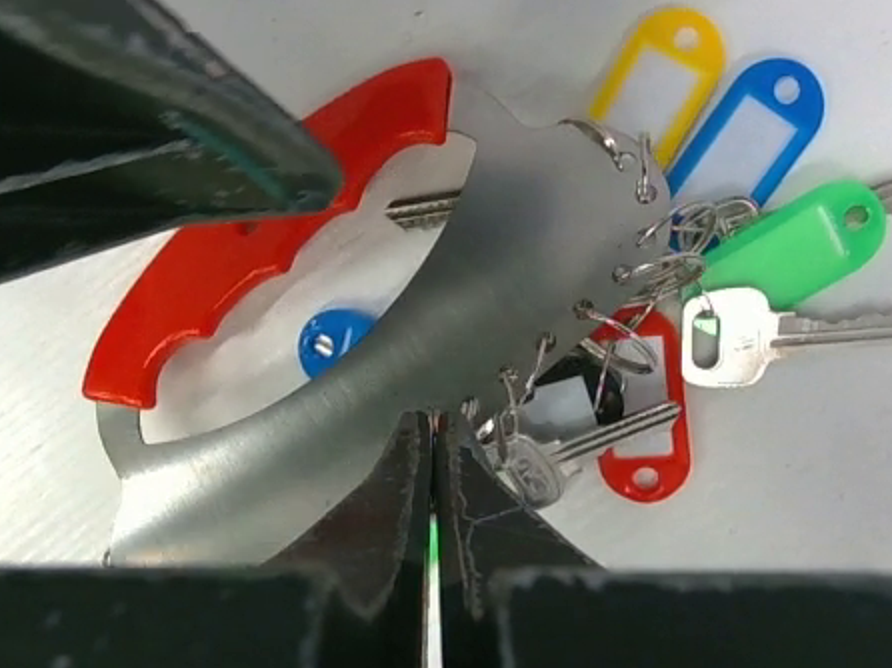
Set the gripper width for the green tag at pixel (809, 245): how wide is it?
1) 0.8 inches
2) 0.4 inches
1) 0.8 inches
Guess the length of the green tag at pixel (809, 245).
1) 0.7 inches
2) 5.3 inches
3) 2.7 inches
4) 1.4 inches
4) 1.4 inches
